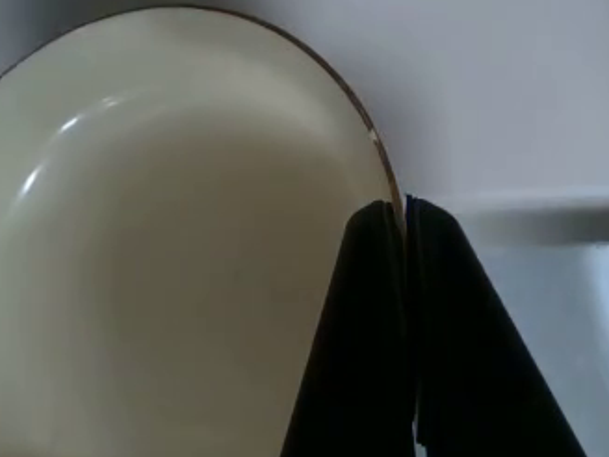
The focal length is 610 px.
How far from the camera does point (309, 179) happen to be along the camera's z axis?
14.8cm

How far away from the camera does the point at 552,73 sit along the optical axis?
0.214 meters

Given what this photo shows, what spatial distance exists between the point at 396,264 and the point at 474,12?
0.159 meters

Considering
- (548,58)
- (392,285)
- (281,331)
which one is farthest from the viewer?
(548,58)

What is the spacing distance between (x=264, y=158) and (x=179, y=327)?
0.048m

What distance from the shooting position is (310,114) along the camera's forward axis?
0.146m

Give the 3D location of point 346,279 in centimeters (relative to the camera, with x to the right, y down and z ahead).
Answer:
(0.7, 0.8, 9.5)

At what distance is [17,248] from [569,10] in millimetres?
199

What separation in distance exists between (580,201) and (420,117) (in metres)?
0.066

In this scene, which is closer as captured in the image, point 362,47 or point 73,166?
point 73,166

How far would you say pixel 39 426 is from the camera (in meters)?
0.157

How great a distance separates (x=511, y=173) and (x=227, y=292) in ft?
0.384

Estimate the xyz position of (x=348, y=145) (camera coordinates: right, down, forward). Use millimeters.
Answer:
(10, -19, 140)

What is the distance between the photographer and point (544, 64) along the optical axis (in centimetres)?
21.4

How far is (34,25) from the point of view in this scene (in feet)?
0.835

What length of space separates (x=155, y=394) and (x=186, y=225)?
4.4cm

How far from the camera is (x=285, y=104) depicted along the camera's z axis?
150 mm

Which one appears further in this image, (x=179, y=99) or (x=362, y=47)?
(x=362, y=47)

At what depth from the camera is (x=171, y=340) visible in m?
0.157

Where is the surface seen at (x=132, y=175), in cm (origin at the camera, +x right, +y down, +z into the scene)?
(-4.5, -1.4, 16.6)

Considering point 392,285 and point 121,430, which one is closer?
point 392,285

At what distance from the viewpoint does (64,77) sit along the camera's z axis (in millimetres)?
164

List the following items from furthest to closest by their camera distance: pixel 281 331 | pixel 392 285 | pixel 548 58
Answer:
pixel 548 58 > pixel 281 331 > pixel 392 285
